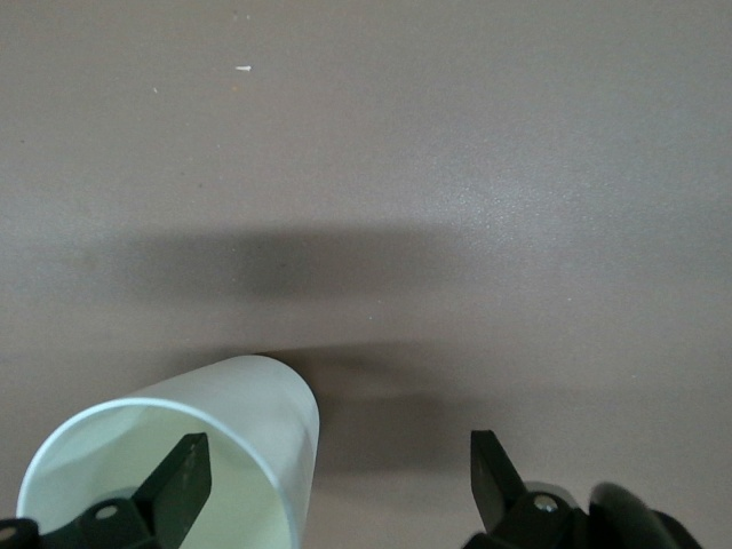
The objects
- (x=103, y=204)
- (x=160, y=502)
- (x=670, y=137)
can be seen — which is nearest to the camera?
(x=160, y=502)

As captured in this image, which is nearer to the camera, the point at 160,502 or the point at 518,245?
the point at 160,502

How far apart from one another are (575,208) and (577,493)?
0.12 m

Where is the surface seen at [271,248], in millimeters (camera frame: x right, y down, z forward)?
(-41, -12, 186)

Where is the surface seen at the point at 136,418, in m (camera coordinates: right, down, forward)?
(-0.074, 0.045, 0.141)

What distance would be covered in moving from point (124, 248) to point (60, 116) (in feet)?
0.21

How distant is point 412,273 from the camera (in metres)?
0.18

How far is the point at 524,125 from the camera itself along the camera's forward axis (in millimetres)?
173

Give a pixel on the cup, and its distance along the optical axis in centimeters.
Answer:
(229, 422), 11.3 centimeters

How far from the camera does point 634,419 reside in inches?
7.08

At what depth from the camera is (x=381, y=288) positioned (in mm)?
184

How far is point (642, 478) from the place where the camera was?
0.18 metres

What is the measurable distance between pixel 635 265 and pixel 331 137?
0.13m

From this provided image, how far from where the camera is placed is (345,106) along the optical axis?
17.9 cm

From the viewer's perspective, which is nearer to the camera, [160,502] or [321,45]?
[160,502]

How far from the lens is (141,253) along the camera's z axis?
0.627 feet

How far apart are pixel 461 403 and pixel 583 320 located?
2.37 inches

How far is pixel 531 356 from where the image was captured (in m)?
0.18
